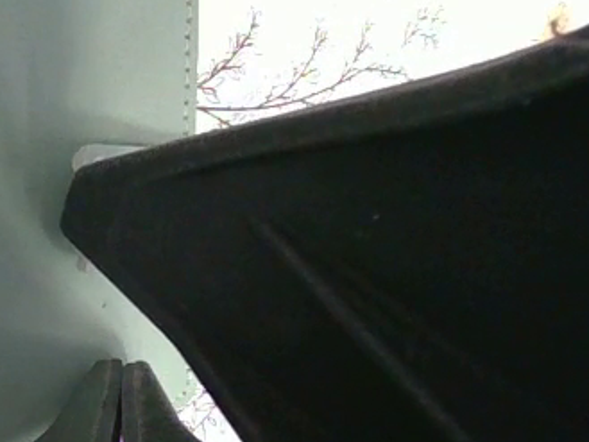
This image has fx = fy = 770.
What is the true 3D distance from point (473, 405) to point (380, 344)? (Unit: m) 0.01
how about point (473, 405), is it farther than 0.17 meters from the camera no
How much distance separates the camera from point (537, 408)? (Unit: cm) 8
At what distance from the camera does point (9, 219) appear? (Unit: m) 0.12
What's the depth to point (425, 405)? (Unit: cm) 8
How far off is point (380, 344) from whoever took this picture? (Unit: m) 0.09
